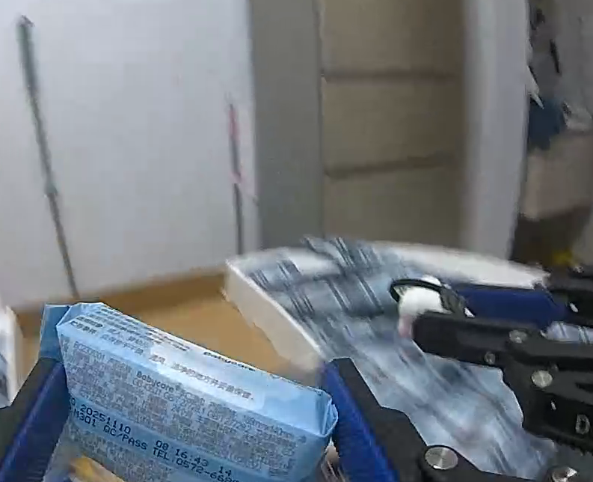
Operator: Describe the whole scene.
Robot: A gripper with blue and black jaws holds a light blue packet covered in printed text near the camera, and part of another black and blue mechanism is visible on the right. Behind them is a surface with a blue, grey and white patterned cover beside a tan area. A pale wall with two thin poles against it and some beige panels fill the blurry background.
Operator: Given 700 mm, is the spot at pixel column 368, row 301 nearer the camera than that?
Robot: Yes.
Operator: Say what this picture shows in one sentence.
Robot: A gripper is holding up a light blue printed packet in a room with a patterned, cloth-like surface, while another black and blue mechanism reaches in from the right.
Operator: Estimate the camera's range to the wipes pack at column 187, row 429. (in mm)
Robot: 100
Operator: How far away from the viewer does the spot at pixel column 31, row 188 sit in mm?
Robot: 1273
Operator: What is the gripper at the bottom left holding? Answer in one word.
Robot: Packet
